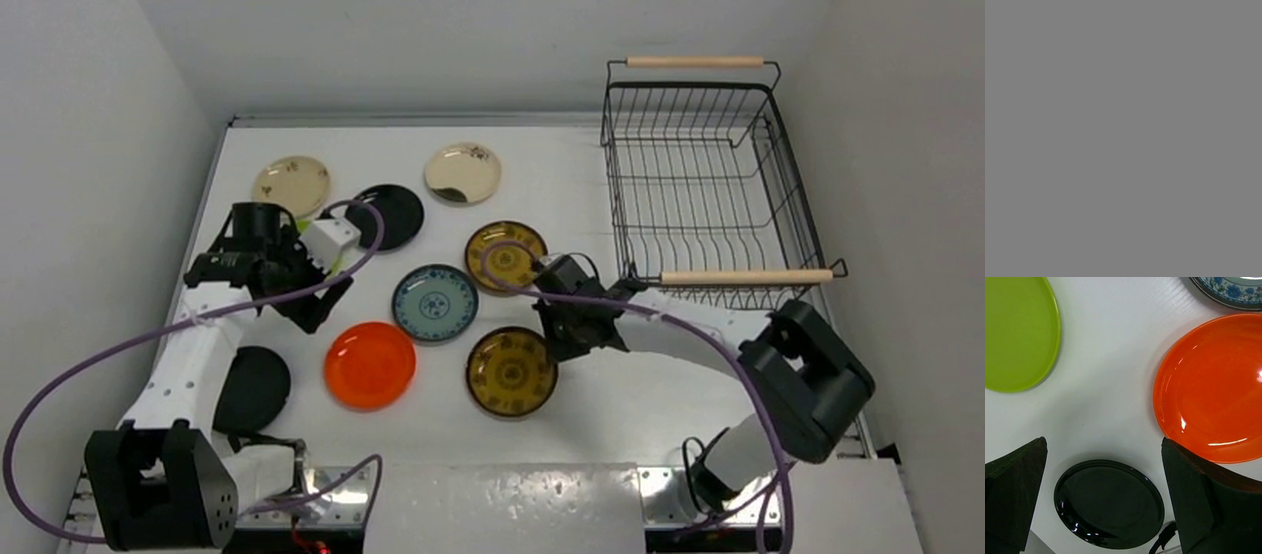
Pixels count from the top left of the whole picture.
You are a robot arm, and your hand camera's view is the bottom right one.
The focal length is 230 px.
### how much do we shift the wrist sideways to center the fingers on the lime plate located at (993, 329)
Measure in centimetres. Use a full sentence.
The lateral shift required before the jaws line up with the lime plate located at (993, 329) is 12.7 cm to the left.

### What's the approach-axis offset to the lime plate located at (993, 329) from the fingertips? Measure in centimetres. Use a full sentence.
For the fingertips to be even with the lime plate located at (993, 329), the arm must advance 15.5 cm.

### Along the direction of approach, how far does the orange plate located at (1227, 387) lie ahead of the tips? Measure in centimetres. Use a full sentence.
Counting only the direction the gripper points, the orange plate located at (1227, 387) is ahead of the jaw tips by 8.6 cm.

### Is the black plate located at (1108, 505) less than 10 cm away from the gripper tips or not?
No

